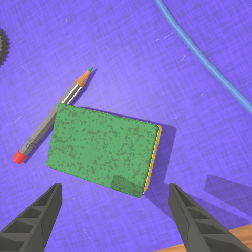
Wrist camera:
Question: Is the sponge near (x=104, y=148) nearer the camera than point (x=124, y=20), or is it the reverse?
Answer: The sponge near (x=104, y=148)

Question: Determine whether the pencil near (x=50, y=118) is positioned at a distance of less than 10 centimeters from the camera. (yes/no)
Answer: No

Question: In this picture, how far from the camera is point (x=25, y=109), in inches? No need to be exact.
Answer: 9 inches

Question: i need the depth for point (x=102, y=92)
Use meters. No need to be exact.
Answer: 0.21 meters

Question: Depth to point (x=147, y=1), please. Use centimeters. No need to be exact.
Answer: 20 centimeters

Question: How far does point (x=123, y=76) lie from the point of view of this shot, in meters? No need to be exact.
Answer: 0.21 meters

